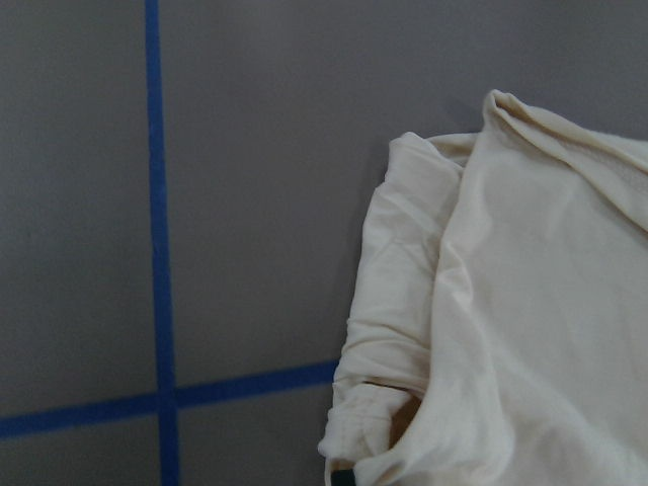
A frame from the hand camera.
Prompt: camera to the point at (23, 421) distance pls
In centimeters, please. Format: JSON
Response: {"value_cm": 23.7}

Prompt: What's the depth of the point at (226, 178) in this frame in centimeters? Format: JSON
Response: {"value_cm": 27.5}

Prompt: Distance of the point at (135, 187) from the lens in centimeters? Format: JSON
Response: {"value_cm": 27.9}

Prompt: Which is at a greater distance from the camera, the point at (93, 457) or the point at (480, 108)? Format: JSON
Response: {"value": "point at (480, 108)"}

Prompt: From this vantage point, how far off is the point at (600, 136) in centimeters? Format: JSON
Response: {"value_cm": 26.3}

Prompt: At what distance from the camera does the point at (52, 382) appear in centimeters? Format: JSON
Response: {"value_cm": 24.2}

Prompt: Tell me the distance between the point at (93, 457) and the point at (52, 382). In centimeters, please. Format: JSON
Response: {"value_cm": 4.5}

